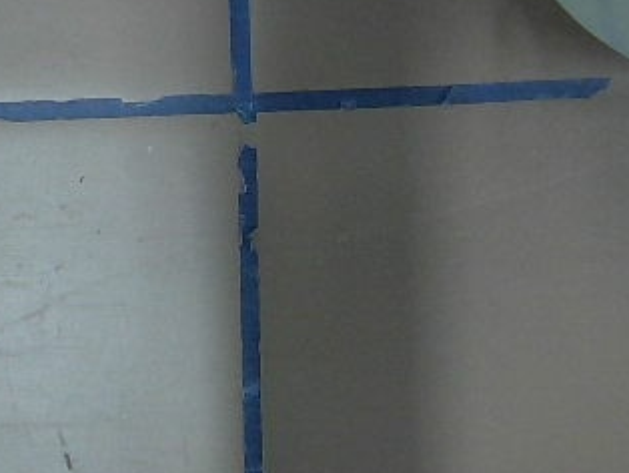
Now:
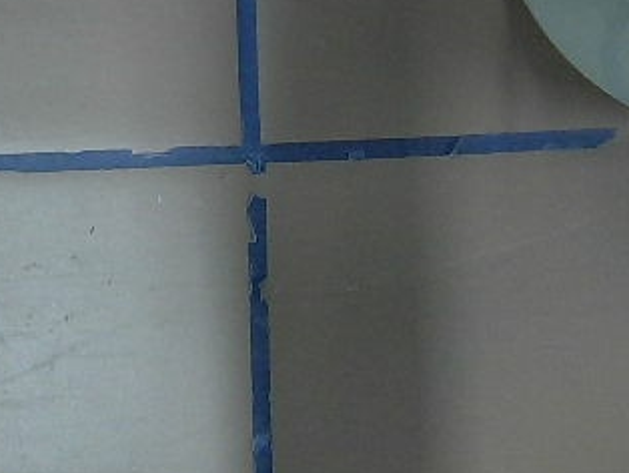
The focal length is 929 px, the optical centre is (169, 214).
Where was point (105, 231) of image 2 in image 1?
[94, 181]
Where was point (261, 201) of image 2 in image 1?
[251, 151]
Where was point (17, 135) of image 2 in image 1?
[5, 83]
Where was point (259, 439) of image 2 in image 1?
[248, 389]
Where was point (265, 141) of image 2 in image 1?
[256, 90]
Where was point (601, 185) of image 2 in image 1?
[594, 135]
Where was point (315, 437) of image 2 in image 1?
[304, 387]
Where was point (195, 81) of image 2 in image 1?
[185, 28]
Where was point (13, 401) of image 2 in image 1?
[2, 351]
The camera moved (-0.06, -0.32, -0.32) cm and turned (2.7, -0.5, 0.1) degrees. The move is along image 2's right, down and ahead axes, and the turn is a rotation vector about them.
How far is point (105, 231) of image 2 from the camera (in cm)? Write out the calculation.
Same point in image 1: (94, 181)
Lens distortion: small
With the camera's turn undone = (94, 181) rotated by (-2.7, 0.5, -0.1) degrees = (102, 225)
Shift in y = 225 − 231 = -6 px, too small to triangulate
Depth ≈ 48.2 cm
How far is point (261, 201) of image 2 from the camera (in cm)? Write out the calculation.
Same point in image 1: (251, 151)
Lens distortion: small
With the camera's turn undone = (251, 151) rotated by (-2.7, 0.5, -0.1) degrees = (259, 195)
Shift in y = 195 − 201 = -6 px, too small to triangulate
Depth ≈ 47.9 cm
